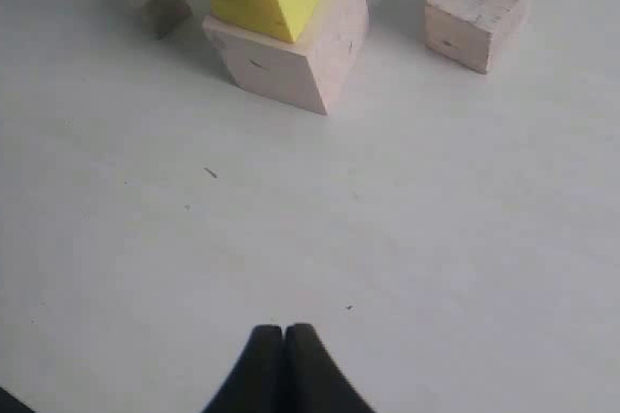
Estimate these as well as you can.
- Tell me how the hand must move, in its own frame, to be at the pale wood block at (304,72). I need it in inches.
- right 0.8 in, then up 1.6 in, then forward 10.3 in
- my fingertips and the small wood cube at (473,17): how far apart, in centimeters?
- ~29.5 cm
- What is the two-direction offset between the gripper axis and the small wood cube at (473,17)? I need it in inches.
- right 4.9 in, then up 2.9 in
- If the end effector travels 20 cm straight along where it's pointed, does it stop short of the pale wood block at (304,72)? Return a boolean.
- true
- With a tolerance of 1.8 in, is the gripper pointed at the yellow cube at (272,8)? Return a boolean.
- false
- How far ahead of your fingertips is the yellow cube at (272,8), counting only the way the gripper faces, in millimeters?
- ~229 mm
